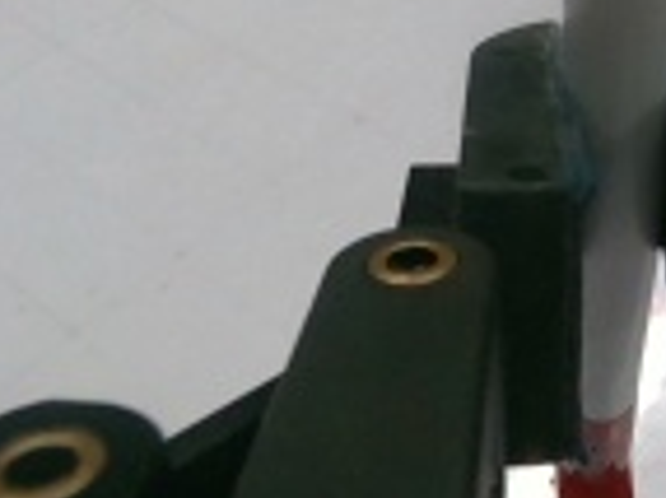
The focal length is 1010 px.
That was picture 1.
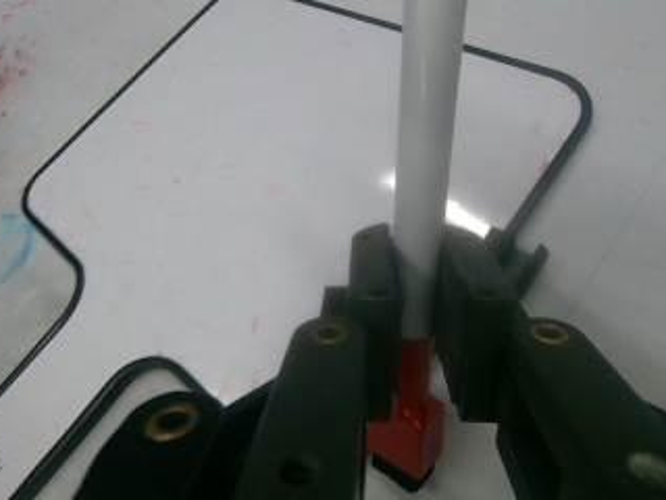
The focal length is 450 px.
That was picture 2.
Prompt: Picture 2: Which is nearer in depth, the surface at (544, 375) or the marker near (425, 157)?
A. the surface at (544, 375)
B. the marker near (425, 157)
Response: A. the surface at (544, 375)

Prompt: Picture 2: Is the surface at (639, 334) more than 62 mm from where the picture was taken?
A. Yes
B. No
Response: A. Yes

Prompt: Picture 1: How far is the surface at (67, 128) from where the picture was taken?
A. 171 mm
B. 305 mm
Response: B. 305 mm

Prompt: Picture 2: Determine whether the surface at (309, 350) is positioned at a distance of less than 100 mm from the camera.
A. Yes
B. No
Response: A. Yes

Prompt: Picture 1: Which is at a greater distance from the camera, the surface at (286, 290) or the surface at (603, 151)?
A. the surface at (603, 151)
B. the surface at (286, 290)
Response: B. the surface at (286, 290)

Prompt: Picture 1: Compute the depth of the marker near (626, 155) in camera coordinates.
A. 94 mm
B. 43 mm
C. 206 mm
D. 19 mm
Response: A. 94 mm

